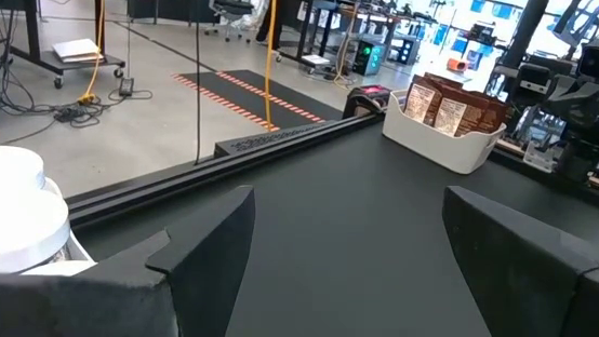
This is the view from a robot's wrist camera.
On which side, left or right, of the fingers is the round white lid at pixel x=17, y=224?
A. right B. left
B.
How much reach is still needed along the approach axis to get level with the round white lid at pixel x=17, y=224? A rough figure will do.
1 in.
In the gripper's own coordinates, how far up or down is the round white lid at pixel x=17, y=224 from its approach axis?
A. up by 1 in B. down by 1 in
B.
